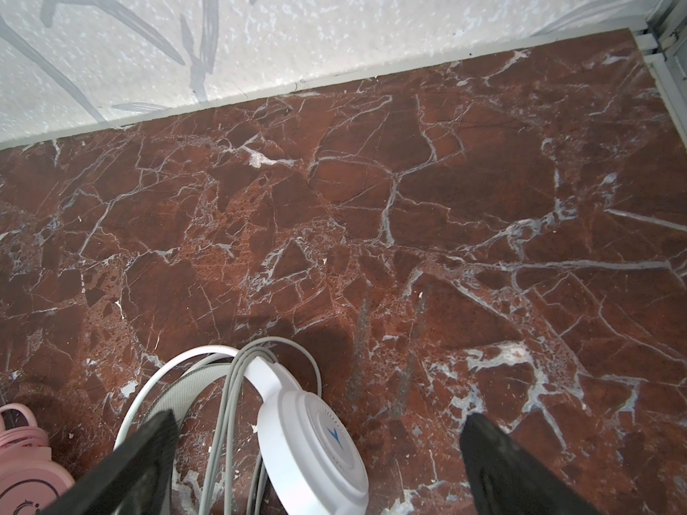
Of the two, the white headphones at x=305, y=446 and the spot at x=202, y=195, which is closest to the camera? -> The white headphones at x=305, y=446, I think.
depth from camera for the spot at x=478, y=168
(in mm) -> Approximately 327 millimetres.
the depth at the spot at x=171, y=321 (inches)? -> It's about 12.5 inches away.
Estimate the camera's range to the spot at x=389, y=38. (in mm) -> Somewhere near 393 millimetres.
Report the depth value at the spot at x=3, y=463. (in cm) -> I'd say 24.2 centimetres.
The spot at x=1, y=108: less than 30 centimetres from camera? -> no
